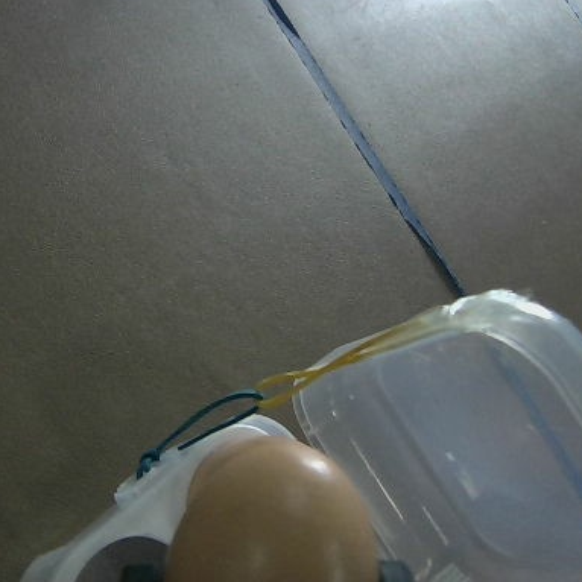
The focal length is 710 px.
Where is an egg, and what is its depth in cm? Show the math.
Position in the image: (277, 514)
Opposite edges: (186, 509), (366, 509)
Size in the image = 366 − 186 = 180 px
Actual size ≈ 4.1 cm
Depth = focal length × actual size / size in the image = 710 × 4.1 / 180 = 16.2 cm
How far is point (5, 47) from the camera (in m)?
0.28
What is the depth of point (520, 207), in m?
0.45
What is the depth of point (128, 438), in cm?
24.2
